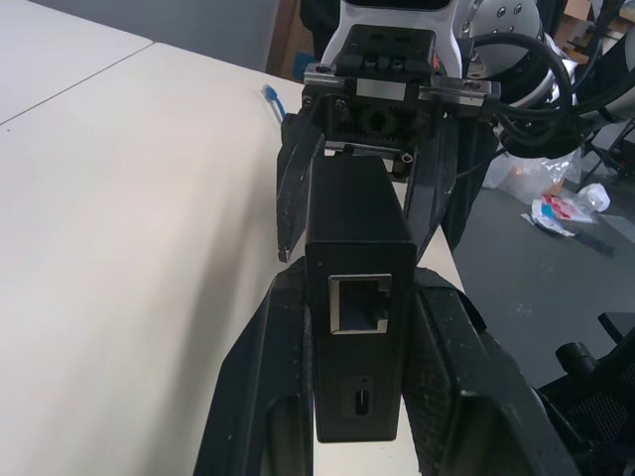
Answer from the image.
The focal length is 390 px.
(1) what is distance of the spot at (x=140, y=409) to the camera
Options: 1703 mm | 364 mm | 787 mm | 168 mm
Solution: 168 mm
(2) How far away does the spot at (x=339, y=292) sit from the point where this was shot?
Options: 73 mm | 260 mm | 490 mm | 138 mm
Solution: 73 mm
(3) Is it the spot at (x=443, y=296) or the spot at (x=182, y=336) that's closer to the camera?
Options: the spot at (x=182, y=336) | the spot at (x=443, y=296)
Solution: the spot at (x=443, y=296)
